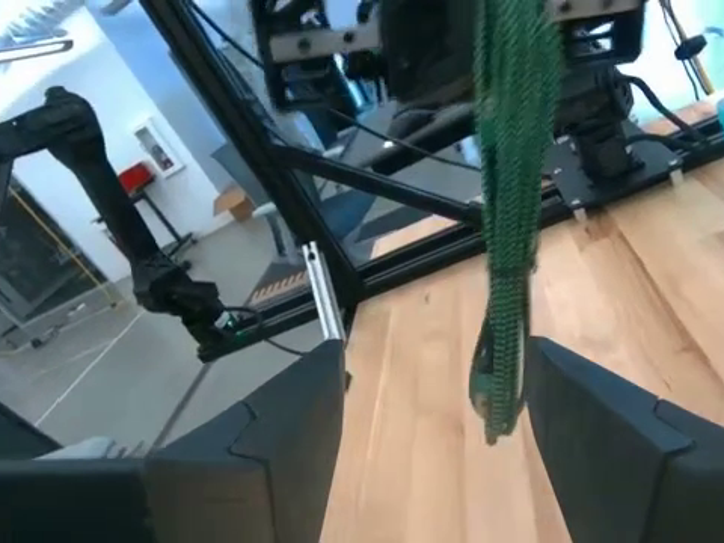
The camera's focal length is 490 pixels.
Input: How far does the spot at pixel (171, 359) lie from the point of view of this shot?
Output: 332 cm
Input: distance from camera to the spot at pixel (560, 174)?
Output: 61 cm
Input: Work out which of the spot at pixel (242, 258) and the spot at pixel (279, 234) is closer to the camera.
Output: the spot at pixel (279, 234)
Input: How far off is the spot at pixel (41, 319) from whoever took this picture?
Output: 567 cm
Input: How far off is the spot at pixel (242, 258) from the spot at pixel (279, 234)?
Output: 183 cm
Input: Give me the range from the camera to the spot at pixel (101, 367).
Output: 393 cm
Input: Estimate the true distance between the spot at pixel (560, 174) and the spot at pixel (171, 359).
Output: 319 cm
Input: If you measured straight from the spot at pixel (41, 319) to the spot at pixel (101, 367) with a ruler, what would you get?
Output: 235 cm
